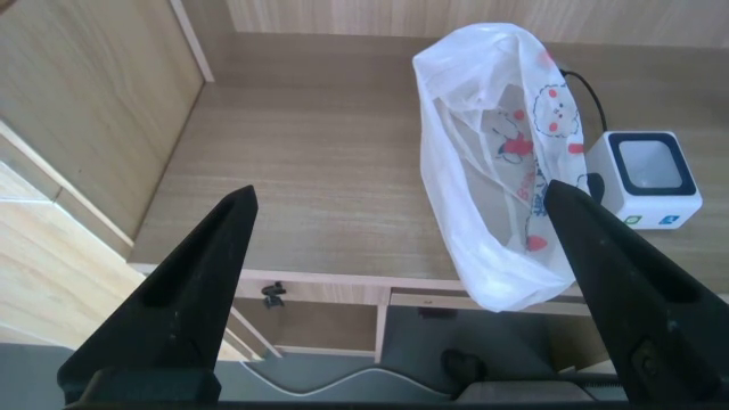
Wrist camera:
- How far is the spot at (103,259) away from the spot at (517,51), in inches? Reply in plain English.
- The real-world distance between the spot at (103,259) and the spot at (517,51) is approximately 22.8 in.
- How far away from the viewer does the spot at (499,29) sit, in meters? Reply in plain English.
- The spot at (499,29) lies at roughly 0.479 m from the camera.
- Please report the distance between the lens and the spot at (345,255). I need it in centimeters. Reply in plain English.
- The spot at (345,255) sits 44.7 cm from the camera.
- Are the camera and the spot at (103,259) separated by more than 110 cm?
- no
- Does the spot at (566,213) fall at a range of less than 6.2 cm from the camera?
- no
